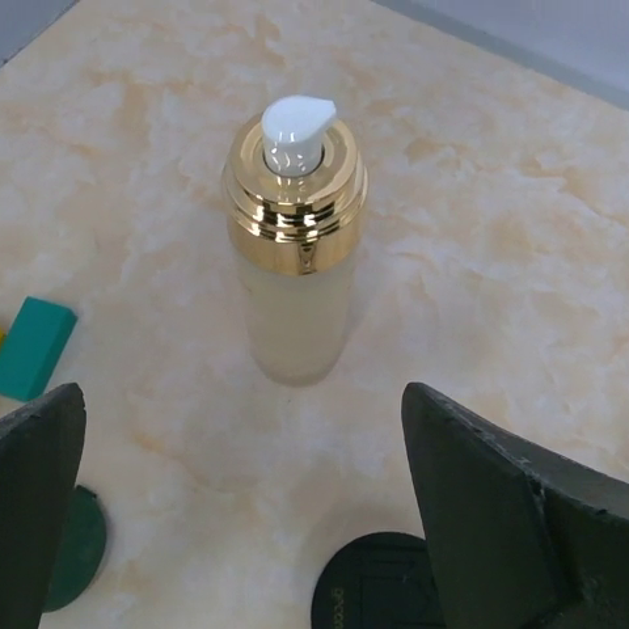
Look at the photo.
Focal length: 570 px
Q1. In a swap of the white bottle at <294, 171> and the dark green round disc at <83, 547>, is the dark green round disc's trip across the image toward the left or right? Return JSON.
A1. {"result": "right"}

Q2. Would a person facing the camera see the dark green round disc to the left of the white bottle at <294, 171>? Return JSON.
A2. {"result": "no"}

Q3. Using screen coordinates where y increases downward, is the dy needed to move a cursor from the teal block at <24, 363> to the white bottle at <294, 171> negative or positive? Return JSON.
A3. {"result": "negative"}

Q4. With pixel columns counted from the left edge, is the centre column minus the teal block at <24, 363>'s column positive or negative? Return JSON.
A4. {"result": "positive"}

